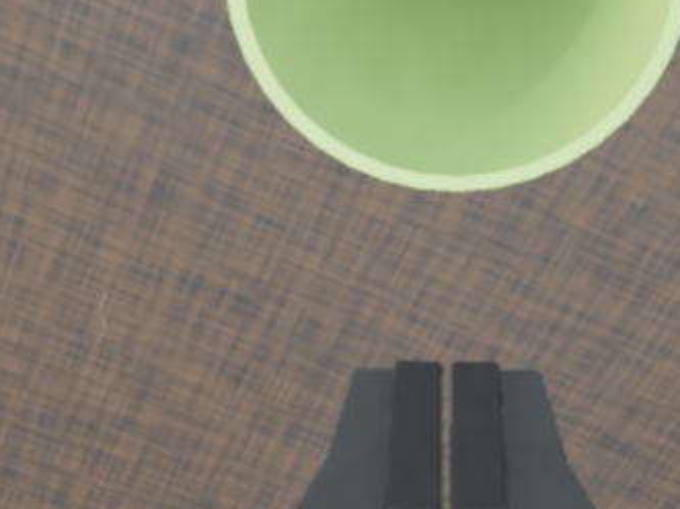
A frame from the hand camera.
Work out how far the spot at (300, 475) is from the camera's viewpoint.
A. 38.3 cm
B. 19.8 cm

A

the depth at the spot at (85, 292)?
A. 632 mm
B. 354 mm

B

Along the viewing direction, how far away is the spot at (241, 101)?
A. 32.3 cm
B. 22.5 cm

A

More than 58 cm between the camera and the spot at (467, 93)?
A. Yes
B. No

B

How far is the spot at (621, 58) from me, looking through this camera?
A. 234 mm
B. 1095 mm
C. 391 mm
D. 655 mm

A

